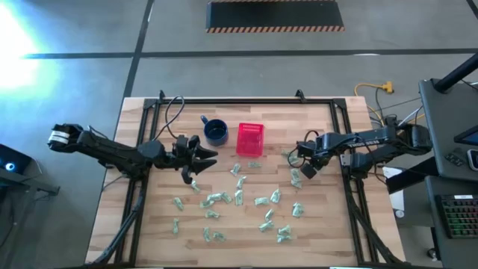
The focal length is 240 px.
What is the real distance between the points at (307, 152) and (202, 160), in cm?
38.5
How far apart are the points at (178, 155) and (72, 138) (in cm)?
32.9
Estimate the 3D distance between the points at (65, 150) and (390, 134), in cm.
95.9
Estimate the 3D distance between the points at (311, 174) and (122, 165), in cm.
72.7
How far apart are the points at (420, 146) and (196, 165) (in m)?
0.66
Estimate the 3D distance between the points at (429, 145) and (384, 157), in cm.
14.9
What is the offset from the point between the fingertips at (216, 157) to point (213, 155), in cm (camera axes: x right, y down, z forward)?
-1.4, -0.6, 1.6
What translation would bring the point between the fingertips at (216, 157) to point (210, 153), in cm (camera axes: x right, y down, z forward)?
-2.4, -1.1, 1.4
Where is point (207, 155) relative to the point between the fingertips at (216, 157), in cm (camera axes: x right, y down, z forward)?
-3.5, -0.3, 2.4
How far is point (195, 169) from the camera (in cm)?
75.3
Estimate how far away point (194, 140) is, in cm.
82.1
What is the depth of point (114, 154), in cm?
75.1
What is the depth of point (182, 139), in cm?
75.2
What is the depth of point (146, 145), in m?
0.72
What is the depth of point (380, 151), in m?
0.81
